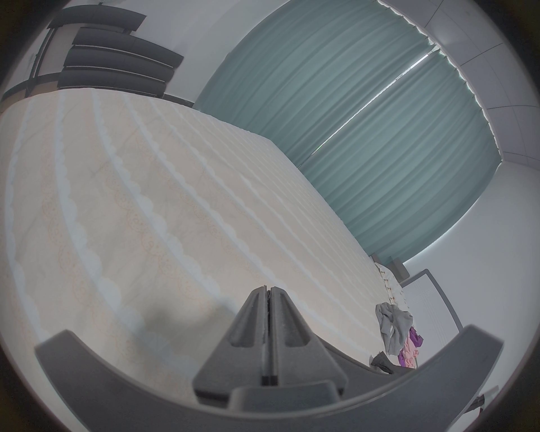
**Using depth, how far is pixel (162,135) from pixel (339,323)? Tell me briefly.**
Looks like 532 millimetres.

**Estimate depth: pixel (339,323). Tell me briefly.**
About 250 millimetres from the camera.

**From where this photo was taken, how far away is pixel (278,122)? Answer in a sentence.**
The camera is 1406 millimetres from pixel (278,122).

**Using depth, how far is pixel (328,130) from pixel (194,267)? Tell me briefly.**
~1595 millimetres

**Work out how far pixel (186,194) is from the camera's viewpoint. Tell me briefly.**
Approximately 192 millimetres.

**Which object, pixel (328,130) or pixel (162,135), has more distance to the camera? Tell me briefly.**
Probably pixel (328,130).

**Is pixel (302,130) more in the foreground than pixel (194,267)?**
no

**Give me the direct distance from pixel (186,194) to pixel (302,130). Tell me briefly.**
1511 millimetres

